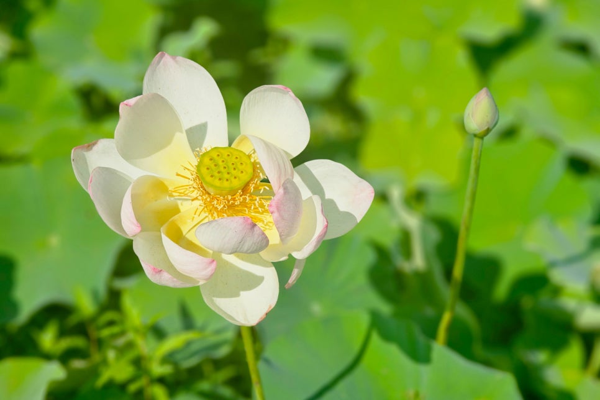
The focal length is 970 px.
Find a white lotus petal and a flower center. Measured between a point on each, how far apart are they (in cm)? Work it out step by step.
White lotus petal: at (190, 99), depth ≈ 63.1 cm
Flower center: at (223, 189), depth ≈ 61.7 cm
Offset in the image plane ≈ 6.4 cm
Depth offset = 63.1 − 61.7 = 1.4 cm
Distance = √(offset in the image plane² + depth offset²) = √(6.4² + 1.4²) = 6.6 cm
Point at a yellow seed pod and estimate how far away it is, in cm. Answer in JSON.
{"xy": [225, 170], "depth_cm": 61.6}
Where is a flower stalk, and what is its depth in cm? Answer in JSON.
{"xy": [478, 128], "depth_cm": 60.3}
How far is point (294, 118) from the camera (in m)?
0.613
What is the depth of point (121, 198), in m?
0.592
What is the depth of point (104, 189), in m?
0.580
